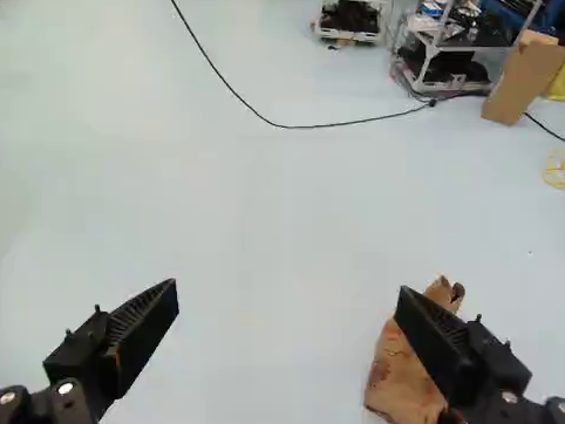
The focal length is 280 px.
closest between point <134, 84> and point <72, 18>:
Point <134, 84>
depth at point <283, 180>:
142 cm
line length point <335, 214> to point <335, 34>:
195 cm
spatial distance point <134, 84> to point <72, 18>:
173 cm
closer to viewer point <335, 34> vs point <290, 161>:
Point <290, 161>
